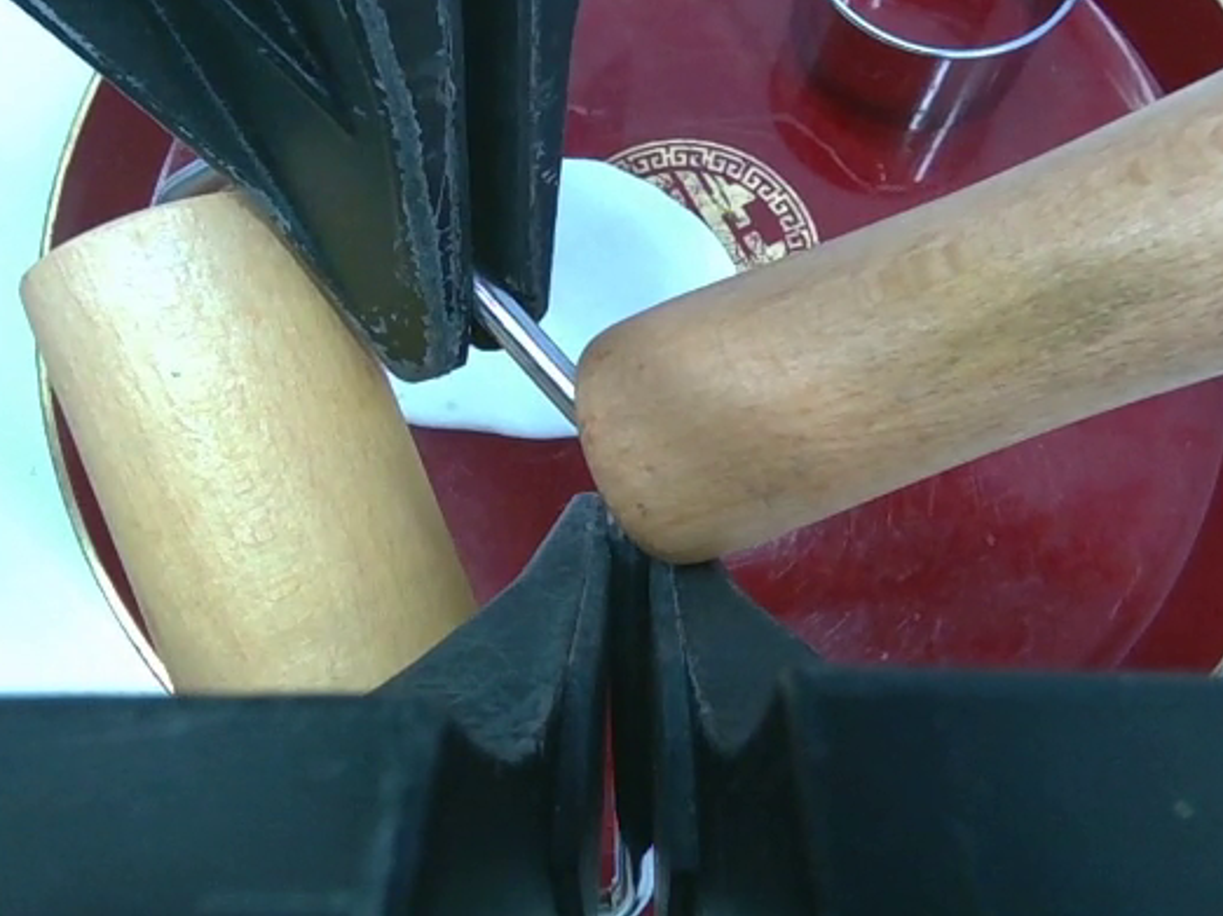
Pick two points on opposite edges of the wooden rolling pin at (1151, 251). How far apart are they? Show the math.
Real size ≈ 2.4 cm
Edge pixels: (1101, 132), (1205, 378)
Apparent size = sqrt((1205 - 1101)^2 + (378 - 132)^2) = 267 px
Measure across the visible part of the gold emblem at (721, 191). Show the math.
Real size ≈ 2.2 cm
Edge pixels: (700, 217), (751, 156)
Apparent size = sqrt((751 - 700)^2 + (217 - 156)^2) = 80 px
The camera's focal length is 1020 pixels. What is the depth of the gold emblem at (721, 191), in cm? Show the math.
Distance = focal length * real size / apparent size = 1020 * 2.2 / 80 = 28.1 cm
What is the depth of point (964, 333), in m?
0.092
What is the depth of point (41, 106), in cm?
27.8
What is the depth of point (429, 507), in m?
0.140
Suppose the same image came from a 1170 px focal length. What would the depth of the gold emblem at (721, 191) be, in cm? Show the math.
Distance = focal length * real size / apparent size = 1170 * 2.2 / 80 = 32.2 cm
